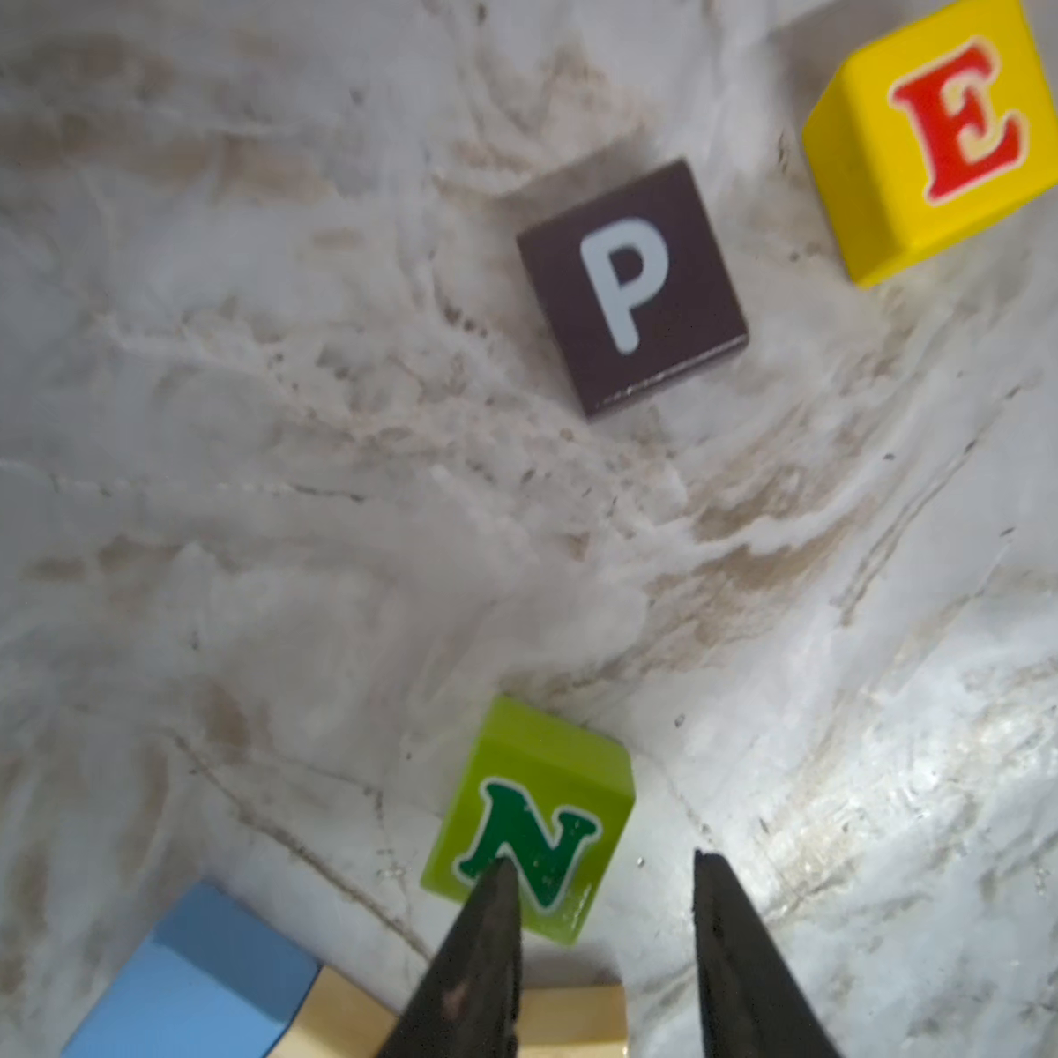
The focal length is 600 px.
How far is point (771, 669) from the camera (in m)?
0.118
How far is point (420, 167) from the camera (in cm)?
10.5
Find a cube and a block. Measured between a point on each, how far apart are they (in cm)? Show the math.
Cube: at (545, 799), depth ~ 10.0 cm
Block: at (933, 141), depth ~ 9.0 cm
Gap across the image ~ 11.4 cm
Depth gap = 10.0 - 9.0 = 1.0 cm
Straight-line distance = sqrt(gap across the image**2 + depth gap**2) = sqrt(11.4**2 + 1.0**2) = 11.4 cm
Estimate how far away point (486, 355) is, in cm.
10.9
